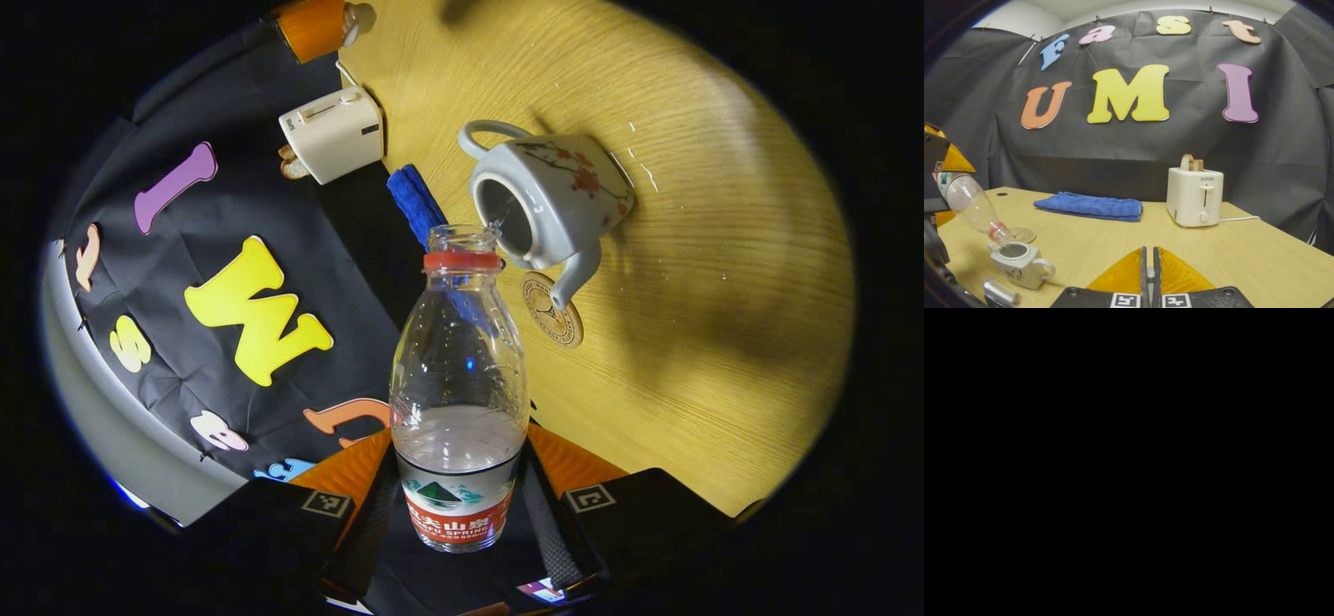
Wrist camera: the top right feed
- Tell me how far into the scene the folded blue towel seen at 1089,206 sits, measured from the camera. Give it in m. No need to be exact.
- It's 0.51 m away.
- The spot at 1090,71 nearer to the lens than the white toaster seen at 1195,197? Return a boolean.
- False
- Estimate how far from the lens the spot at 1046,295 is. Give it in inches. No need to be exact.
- It's about 5 in away.
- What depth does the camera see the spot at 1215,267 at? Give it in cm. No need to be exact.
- Depth: 20 cm.
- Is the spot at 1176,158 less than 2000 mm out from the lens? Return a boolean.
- True
